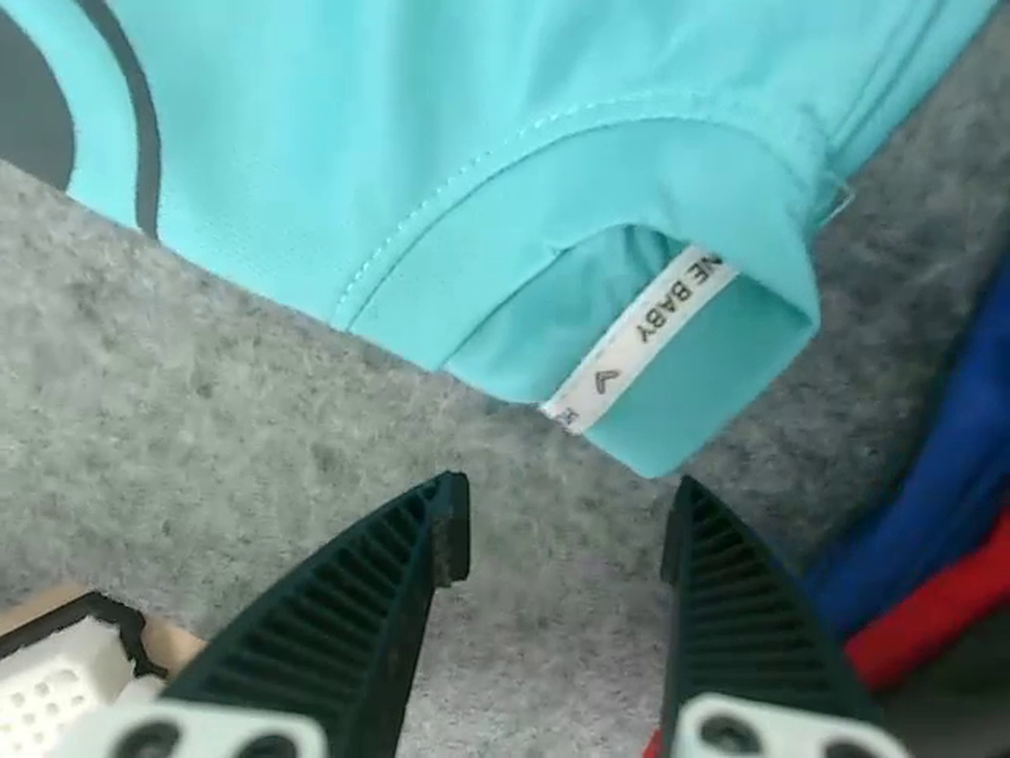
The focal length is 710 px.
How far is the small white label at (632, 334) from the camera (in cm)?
14.5
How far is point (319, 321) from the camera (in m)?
0.164
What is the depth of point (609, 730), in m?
0.224
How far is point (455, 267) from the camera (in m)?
0.145
